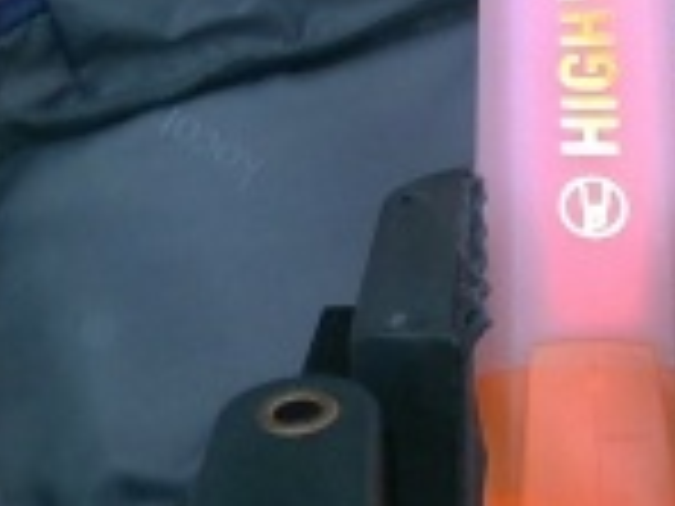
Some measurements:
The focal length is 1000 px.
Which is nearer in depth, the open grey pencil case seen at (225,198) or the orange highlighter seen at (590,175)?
The orange highlighter.
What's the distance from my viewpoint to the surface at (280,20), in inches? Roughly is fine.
9 in.
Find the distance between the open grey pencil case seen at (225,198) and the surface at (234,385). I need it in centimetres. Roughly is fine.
4 cm.
